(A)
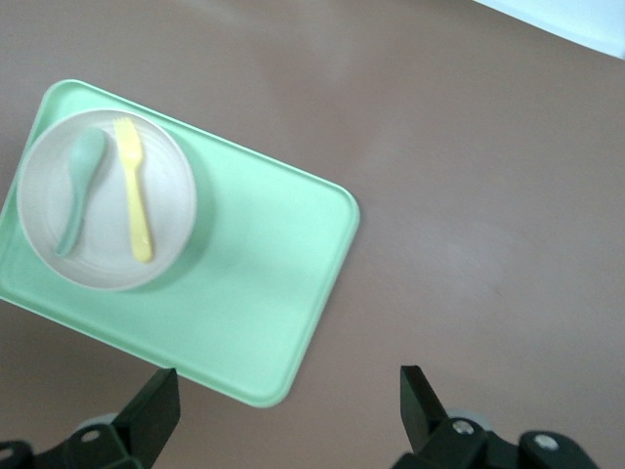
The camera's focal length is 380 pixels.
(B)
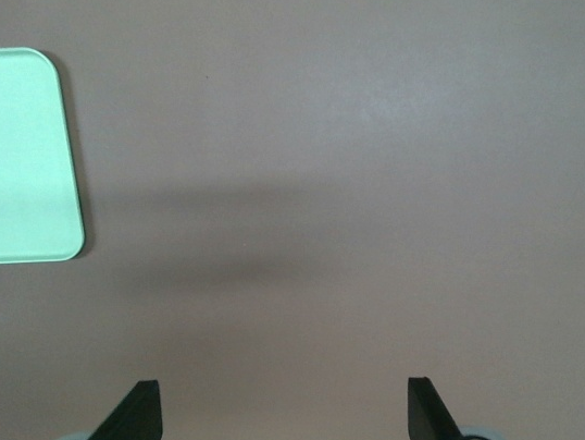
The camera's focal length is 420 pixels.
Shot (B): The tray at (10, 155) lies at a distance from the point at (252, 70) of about 32.9 cm.
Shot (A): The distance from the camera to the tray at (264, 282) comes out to 42.5 cm.
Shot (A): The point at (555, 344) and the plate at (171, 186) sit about 46.2 cm from each other.
